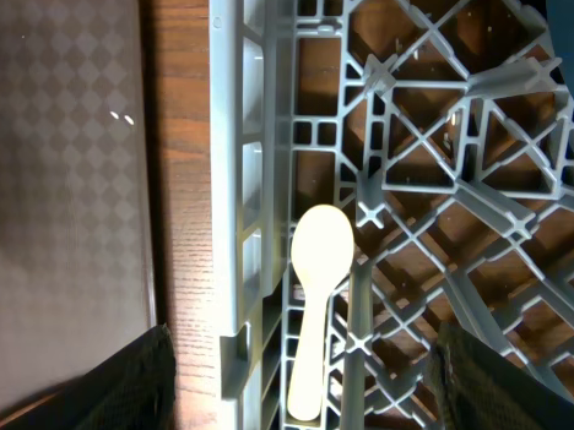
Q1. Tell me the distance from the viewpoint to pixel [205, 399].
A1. About 29.6cm.

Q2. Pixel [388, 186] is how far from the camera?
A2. About 21.8cm.

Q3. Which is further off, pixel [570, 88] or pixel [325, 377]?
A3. Pixel [325, 377].

